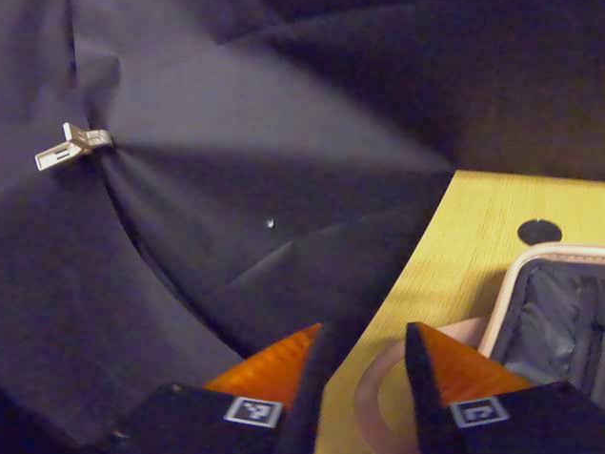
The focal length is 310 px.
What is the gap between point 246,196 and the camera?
1.303 ft

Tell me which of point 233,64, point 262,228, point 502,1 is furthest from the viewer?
point 262,228

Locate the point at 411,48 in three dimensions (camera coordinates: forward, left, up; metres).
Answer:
(0.240, -0.100, 0.202)

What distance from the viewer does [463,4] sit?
0.17 m

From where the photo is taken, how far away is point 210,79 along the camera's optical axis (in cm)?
31.5

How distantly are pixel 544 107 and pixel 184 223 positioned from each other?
460mm

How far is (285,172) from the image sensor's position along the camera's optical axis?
1.275ft

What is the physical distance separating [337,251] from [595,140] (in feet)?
1.25

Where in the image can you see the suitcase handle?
(380,404)

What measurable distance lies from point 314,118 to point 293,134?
0.110 feet

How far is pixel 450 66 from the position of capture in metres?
0.24

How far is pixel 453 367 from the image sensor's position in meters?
0.09

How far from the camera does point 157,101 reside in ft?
1.04

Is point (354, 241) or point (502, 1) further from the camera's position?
point (354, 241)

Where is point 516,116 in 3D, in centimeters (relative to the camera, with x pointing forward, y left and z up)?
(24.9, -22.9, 13.3)

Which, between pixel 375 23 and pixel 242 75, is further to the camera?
pixel 242 75

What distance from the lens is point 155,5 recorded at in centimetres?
25.0

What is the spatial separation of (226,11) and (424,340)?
0.40 meters
